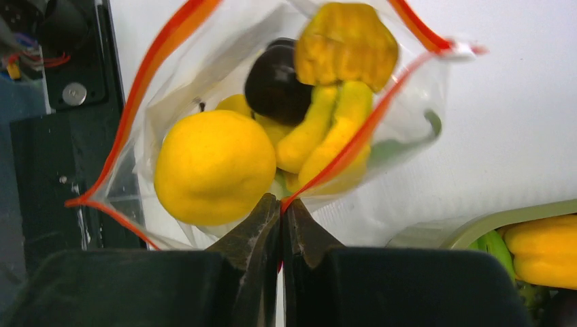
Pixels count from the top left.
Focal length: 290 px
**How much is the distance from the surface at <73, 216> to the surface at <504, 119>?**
556 mm

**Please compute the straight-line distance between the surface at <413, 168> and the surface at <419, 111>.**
75 mm

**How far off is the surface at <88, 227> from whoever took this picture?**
351 mm

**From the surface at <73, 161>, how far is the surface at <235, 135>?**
315 mm

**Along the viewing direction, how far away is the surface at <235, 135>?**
152 mm

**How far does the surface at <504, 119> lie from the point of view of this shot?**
379 mm

